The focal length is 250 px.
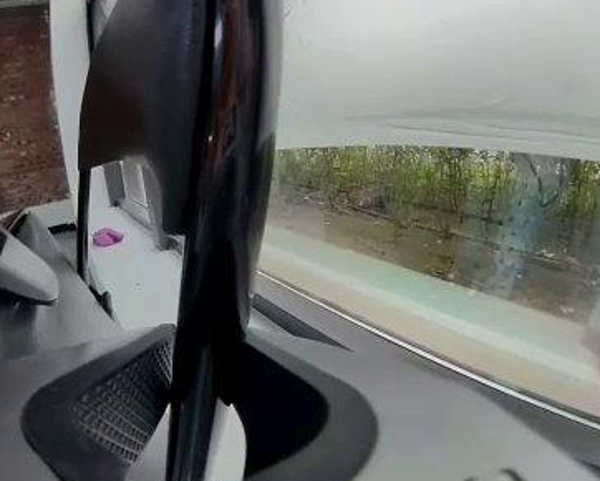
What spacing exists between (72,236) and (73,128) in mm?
1274

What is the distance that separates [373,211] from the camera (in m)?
0.46

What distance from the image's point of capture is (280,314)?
0.52 metres

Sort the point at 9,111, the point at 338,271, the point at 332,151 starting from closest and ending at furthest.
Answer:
the point at 332,151, the point at 338,271, the point at 9,111

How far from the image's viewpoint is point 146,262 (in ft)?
2.38

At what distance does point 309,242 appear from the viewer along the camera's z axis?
0.59 meters

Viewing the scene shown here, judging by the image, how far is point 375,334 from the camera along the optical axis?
0.46 metres

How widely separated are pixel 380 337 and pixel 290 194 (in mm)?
333

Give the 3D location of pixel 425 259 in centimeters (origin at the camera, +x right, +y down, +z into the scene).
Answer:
(20.5, 3.3, 42.8)

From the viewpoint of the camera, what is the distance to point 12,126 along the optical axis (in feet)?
3.65

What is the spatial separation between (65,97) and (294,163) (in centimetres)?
153.6

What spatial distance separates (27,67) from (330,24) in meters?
2.82

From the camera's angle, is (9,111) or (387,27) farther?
(9,111)

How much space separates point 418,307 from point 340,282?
0.16 metres

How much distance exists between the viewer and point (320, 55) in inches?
14.70

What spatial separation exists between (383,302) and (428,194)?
0.21 metres

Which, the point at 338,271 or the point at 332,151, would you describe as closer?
the point at 332,151

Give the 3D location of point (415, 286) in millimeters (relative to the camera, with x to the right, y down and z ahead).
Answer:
(201, 79, 454)

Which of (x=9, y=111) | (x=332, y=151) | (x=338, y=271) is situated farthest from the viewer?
(x=9, y=111)

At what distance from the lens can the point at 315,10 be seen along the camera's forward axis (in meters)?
0.34

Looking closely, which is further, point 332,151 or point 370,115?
point 332,151

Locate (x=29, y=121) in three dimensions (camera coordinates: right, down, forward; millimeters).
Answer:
(-2388, -1086, 1228)

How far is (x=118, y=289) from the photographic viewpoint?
576mm
